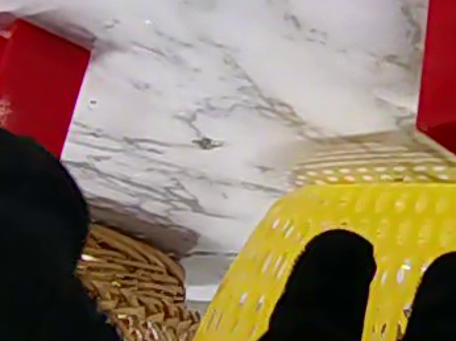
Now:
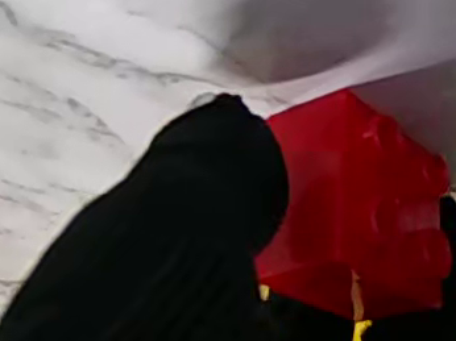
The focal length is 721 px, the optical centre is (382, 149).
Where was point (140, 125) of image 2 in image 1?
out of view
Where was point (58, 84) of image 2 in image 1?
out of view
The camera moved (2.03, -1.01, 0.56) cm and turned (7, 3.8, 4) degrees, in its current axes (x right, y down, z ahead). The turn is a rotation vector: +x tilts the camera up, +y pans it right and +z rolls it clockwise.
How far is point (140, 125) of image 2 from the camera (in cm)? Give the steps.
Same point in image 1: out of view, so can't triangulate
Estimated depth ≈ 14.0 cm
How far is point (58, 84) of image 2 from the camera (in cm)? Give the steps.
Same point in image 1: out of view, so can't triangulate
Estimated depth ≈ 12.7 cm
